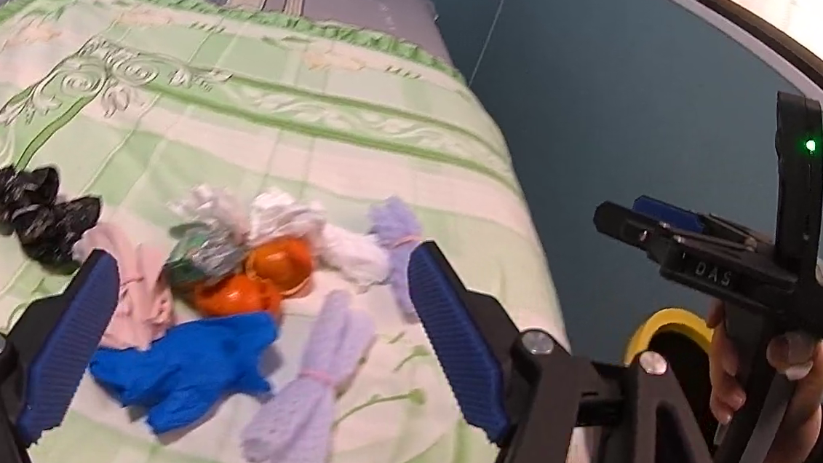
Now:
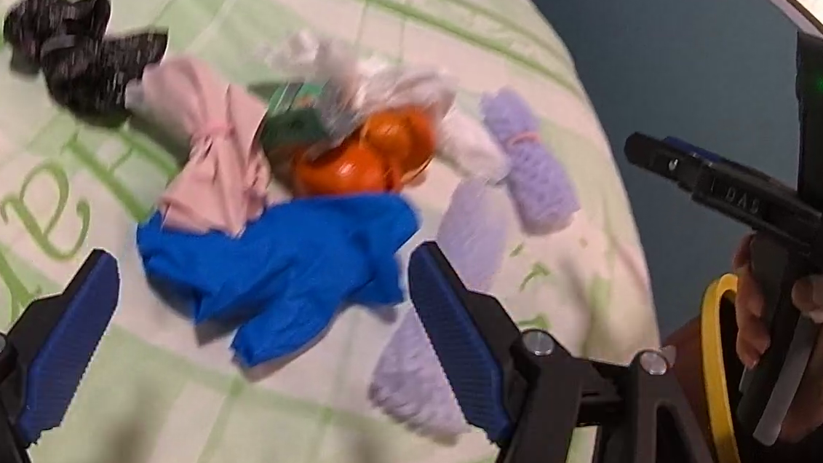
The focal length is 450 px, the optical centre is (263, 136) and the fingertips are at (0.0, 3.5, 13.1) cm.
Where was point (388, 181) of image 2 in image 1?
[265, 302]
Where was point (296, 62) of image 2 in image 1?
[199, 210]
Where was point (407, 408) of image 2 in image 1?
[264, 462]
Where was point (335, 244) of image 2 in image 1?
[212, 354]
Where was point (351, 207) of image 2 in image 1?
[232, 323]
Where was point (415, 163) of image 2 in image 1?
[297, 280]
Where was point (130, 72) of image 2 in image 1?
[77, 230]
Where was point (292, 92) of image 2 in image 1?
[188, 241]
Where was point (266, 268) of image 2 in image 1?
[162, 371]
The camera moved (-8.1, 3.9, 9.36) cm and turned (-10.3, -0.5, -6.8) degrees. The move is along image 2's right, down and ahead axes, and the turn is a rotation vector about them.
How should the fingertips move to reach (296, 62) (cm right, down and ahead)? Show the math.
In image 1: (199, 210)
Lens distortion: small
Without the rotation = (199, 210) rotated by (10.3, 0.5, 6.8) degrees = (200, 121)
Shift in x = 200 − 296 = -96 px
Pixels from centre = 200 − 263 = -63 px
Depth = (focal length × move right − pixels from centre × move ahead) / shift = (450 × (-8.1) − (-63) × 9.36) / (-96) = (-3645 − (-589.68)) / (-96) = -3055.32 / (-96) = 31.8 cm
Right of the camera = (x − centre x) × depth / focal length = (296 − 263) × 31.8 / 450 = 2.3 cm
Down from the camera = (y − centre y) × depth / focal length = (62 − 136) × 31.8 / 450 = -5.2 cm
Offset = (right, down, depth) − fingertips = (2.3, -5.2, 31.8) − (0.0, 3.5, 13.1) = (2.3, -8.7, 18.7) cm
Would the fingertips close on that exact spot? no
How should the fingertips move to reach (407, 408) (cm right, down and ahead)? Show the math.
In image 1: (264, 462)
Lens distortion: too large to triangulate
Depth by eye ≈ 16.3 cm
Right of the camera ≈ 6.3 cm
Down from the camera ≈ 11.9 cm
Offset = (right, down, depth) − fingertips = (6.3, 11.9, 16.3) − (0.0, 3.5, 13.1) = (6.3, 8.4, 3.2) cm
Would the fingertips close on that exact spot? no
